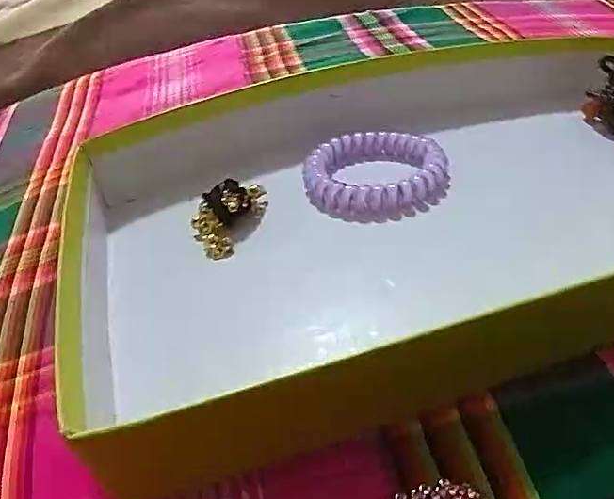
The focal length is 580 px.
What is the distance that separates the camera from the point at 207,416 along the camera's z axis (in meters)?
0.114

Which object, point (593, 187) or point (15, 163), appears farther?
point (15, 163)

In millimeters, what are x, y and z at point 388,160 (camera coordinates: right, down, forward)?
(32, -36, 230)

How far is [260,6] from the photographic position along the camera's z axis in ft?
2.240

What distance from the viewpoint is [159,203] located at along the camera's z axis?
0.760 feet

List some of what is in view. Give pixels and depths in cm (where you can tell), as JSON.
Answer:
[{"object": "yellow-rimmed tray", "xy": [457, 338], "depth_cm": 12.1}, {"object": "purple coil hair tie", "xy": [377, 171]}]

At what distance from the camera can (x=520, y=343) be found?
0.429ft

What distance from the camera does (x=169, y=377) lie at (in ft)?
0.529

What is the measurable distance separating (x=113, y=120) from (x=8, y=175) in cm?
6.7

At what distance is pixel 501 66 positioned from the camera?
253mm

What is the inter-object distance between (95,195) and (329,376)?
0.479 feet

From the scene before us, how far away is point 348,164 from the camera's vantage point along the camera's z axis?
0.758ft

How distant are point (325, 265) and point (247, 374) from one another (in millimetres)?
47

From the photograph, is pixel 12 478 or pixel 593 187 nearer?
pixel 12 478

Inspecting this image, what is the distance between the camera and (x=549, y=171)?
0.707 feet

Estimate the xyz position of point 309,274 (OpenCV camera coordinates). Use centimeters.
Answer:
(0.1, 0.8, 18.5)

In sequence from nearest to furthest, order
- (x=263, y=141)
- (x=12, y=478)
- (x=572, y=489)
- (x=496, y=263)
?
(x=572, y=489)
(x=12, y=478)
(x=496, y=263)
(x=263, y=141)

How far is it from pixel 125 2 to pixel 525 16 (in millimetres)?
544
